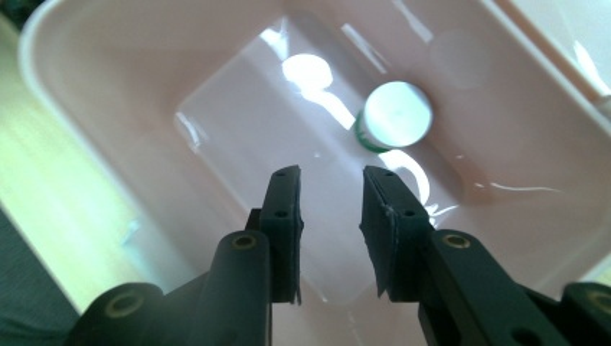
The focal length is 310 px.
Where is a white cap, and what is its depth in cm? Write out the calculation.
Position in the image: (398, 113)
Opposite edges: (380, 86), (402, 146)
Size in the image = √((402 − 380)² + (146 − 86)²) = 64 px
True size ≈ 3.8 cm
Depth = focal length × true size ÷ size in the image = 310 × 3.8 ÷ 64 = 18.4 cm
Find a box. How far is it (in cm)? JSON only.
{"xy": [108, 87], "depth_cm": 17.4}
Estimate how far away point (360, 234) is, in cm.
24.3
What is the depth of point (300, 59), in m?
0.25
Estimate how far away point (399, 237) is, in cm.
7.6
